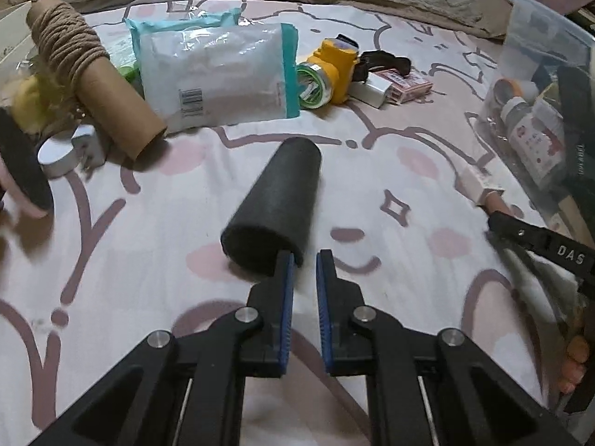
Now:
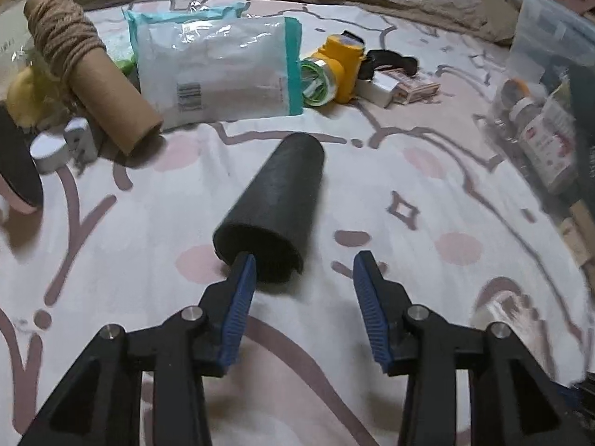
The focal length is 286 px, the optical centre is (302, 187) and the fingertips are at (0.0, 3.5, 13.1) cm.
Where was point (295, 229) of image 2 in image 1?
[295, 228]
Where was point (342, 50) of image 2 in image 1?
[337, 54]
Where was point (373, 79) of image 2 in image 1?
[367, 81]
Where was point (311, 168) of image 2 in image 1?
[309, 170]
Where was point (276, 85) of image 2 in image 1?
[274, 90]
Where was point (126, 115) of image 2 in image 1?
[132, 122]
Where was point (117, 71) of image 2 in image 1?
[121, 79]
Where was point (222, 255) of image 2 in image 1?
[229, 253]
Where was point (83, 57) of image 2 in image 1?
[88, 66]
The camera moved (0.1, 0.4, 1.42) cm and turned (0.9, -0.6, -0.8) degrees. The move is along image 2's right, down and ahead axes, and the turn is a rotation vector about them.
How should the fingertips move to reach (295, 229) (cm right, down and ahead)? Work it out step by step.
Same point in image 1: (295, 228)
Lens distortion: small
Corrected for the turn = (295, 228) rotated by (-0.9, 0.6, 0.8) degrees = (297, 233)
Shift in y = 233 - 229 = 4 px, too small to triangulate
Depth by eye: about 13.1 cm
Right of the camera = (x - centre x) * depth / focal length = (295 - 302) * 13.1 / 286 = -0.3 cm
Down from the camera = (y - centre y) * depth / focal length = (229 - 187) * 13.1 / 286 = 1.9 cm
From the fingertips = (right, down, depth) - fingertips = (-0.3, 1.9, 13.1) - (0.0, 3.5, 13.1) = (-0.3, -1.6, 0.0) cm
Is that point where the fingertips would close? maybe
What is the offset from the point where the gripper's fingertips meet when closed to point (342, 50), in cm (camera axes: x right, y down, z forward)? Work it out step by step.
Same point in image 1: (337, 54)
Lens distortion: too large to triangulate
Depth by eye: about 26.7 cm
Right of the camera: about 4.2 cm
Down from the camera: about -14.0 cm
From the fingertips = (right, down, depth) - fingertips = (4.2, -14.0, 26.7) - (0.0, 3.5, 13.1) = (4.2, -17.5, 13.6) cm
Is that point where the fingertips would close? no
